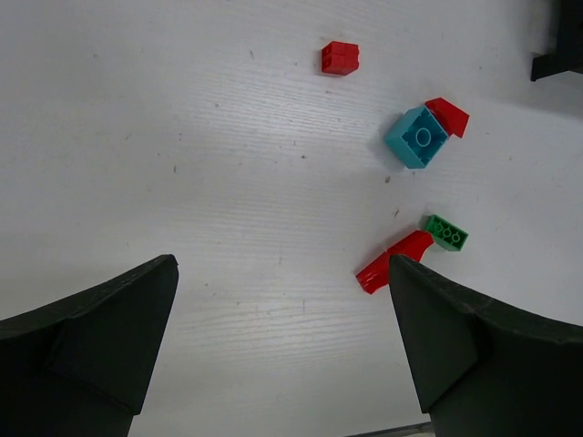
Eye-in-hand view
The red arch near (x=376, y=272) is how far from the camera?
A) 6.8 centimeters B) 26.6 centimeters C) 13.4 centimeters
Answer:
B)
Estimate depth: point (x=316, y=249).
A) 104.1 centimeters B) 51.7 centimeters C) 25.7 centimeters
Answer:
C)
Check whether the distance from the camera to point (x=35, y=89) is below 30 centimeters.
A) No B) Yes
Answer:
B)
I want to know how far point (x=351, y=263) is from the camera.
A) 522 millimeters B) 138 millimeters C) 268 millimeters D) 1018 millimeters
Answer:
C)
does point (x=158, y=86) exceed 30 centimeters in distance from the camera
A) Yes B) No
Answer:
B)
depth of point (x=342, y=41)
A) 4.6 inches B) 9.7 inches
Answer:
B)
